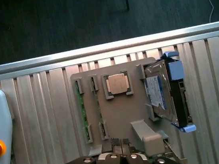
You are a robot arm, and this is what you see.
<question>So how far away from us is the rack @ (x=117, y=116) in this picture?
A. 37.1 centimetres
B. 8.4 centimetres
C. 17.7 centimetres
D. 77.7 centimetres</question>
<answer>A</answer>
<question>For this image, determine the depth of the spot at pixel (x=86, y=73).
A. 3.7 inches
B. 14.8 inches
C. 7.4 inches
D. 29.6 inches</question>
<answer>B</answer>
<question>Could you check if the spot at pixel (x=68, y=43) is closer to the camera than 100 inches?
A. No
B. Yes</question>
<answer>B</answer>
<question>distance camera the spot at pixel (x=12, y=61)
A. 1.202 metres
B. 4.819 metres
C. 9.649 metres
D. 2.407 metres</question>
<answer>A</answer>
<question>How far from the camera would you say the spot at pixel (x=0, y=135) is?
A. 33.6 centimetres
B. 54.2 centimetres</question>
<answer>A</answer>
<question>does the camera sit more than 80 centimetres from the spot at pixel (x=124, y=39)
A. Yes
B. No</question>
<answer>A</answer>
